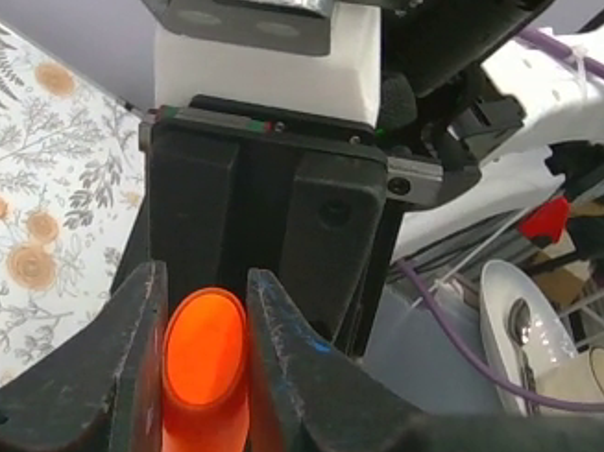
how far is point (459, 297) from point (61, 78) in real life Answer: about 544 mm
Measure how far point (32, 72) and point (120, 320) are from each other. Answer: about 602 mm
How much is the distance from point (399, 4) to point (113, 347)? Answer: about 108 mm
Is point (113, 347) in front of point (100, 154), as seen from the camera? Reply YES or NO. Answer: YES
